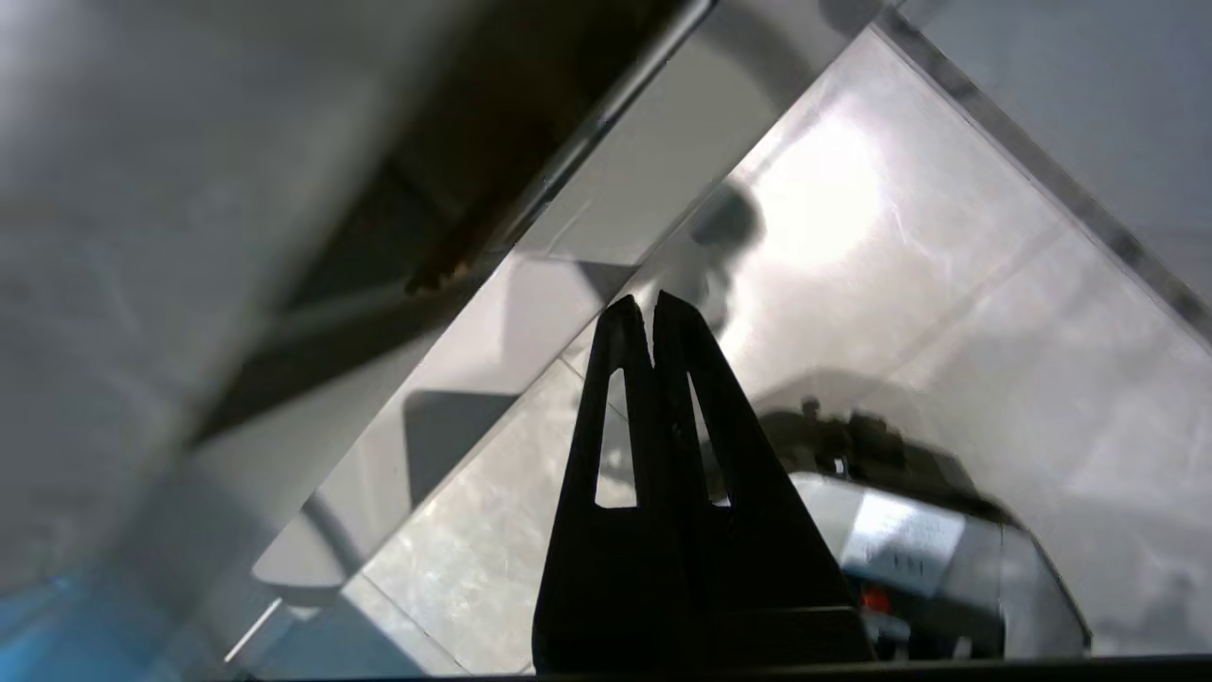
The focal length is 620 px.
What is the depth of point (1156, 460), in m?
0.804
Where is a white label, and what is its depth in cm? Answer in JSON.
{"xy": [898, 550], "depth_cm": 65.9}
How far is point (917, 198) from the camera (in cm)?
78.3
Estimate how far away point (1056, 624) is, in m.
0.647
